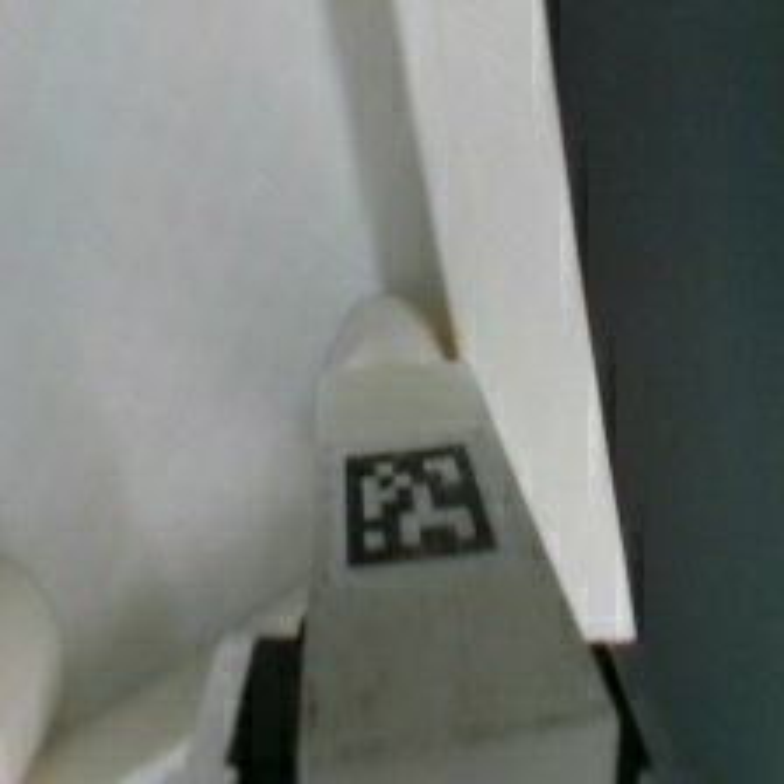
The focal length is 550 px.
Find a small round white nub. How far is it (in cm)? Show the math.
Pixel: (383, 330)
Opposite edges: (341, 335), (428, 327)
Apparent size = √((428 - 341)² + (335 - 327)²) = 87 px
True size ≈ 2.2 cm
Distance from the camera = focal length · true size / apparent size = 550 · 2.2 / 87 = 13.9 cm
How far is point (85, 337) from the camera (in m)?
0.142
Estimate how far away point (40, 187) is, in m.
0.136
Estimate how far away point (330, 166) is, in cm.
13.8
